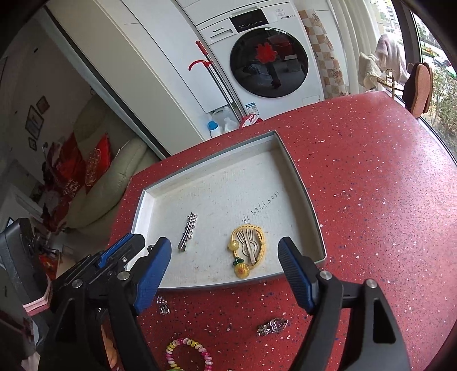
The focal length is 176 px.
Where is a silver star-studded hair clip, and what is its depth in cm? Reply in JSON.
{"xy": [187, 236], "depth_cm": 26.2}
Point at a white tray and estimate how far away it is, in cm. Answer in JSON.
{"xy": [229, 186], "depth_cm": 28.7}
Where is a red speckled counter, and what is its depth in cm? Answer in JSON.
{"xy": [371, 200], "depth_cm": 16.3}
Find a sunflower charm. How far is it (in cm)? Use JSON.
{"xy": [242, 271], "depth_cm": 18.9}
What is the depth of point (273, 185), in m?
0.246
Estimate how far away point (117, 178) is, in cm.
82.6
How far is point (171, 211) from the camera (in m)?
0.322
